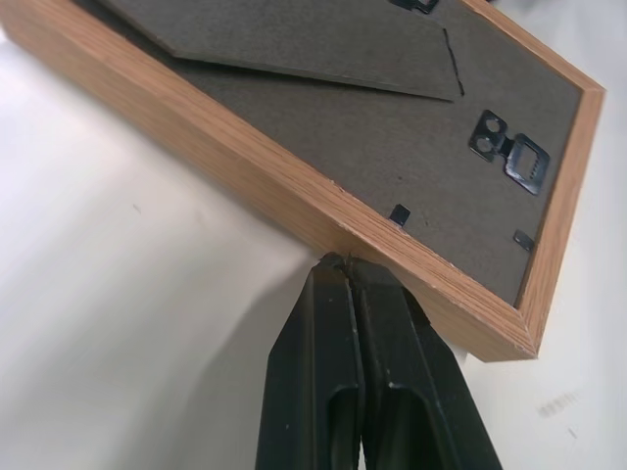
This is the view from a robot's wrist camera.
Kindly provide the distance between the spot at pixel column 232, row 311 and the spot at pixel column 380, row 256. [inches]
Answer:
Roughly 1.7 in.
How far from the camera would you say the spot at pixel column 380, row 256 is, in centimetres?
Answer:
Around 9.8 cm.
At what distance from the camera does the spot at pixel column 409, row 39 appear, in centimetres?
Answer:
13.6 cm or so.
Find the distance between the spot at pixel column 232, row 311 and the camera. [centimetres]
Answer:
10.7 cm or so.
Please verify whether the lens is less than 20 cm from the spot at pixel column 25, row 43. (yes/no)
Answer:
Yes.
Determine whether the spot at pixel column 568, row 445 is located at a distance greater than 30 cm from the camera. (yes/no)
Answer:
No.
